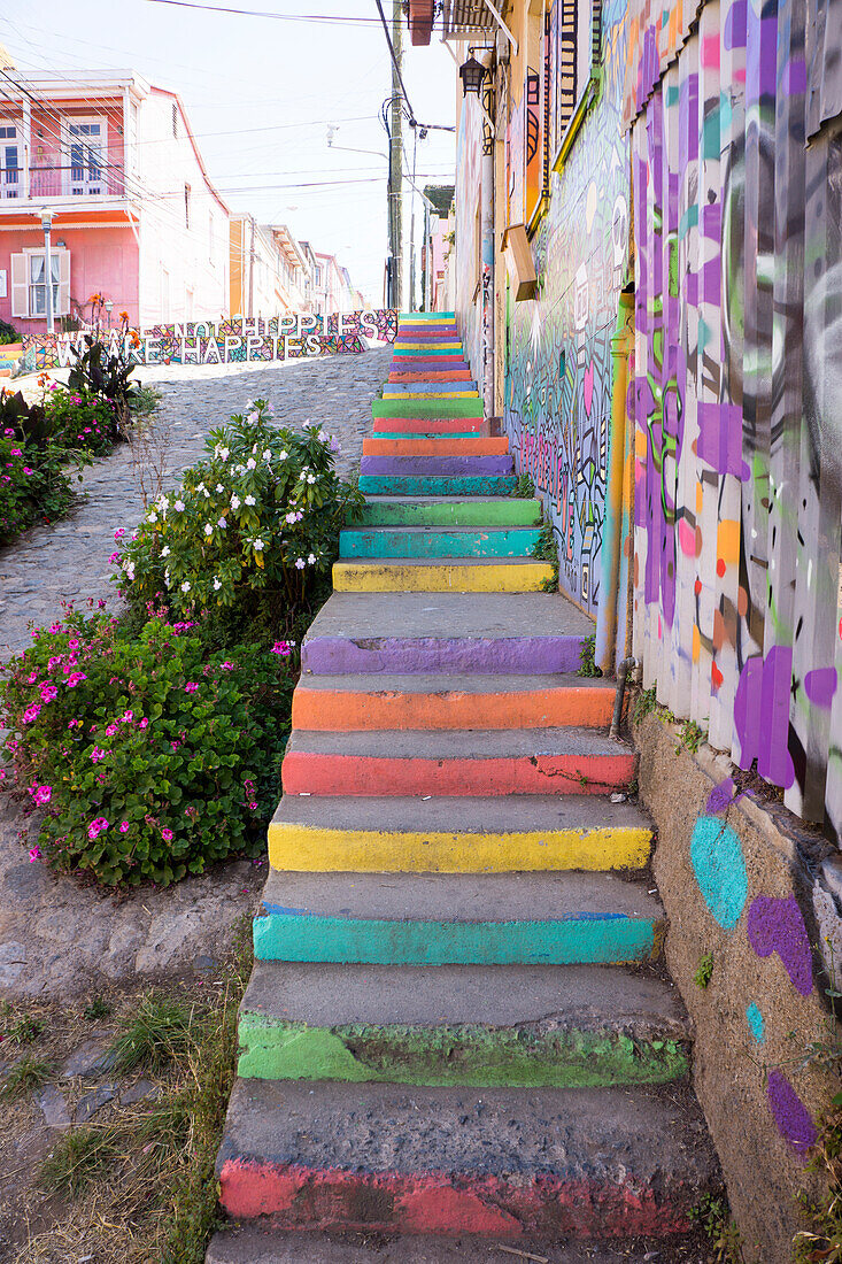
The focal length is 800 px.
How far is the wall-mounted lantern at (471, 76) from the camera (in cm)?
787.9
